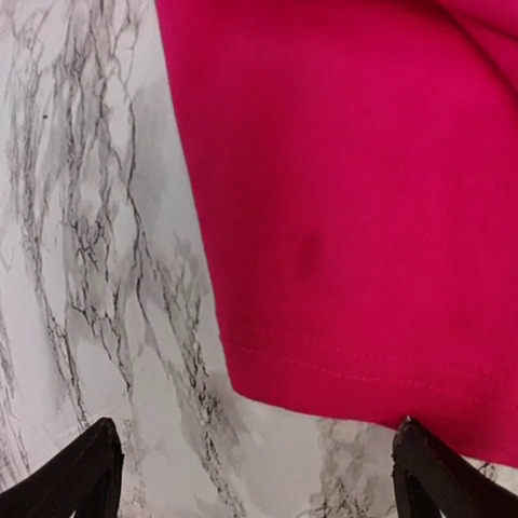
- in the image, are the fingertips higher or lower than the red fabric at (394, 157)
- lower
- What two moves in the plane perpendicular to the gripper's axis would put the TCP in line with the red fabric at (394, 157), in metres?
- 0.032 metres to the right / 0.073 metres up
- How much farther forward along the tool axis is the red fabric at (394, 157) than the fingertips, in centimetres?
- 2.2 centimetres
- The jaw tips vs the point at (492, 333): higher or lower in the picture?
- lower
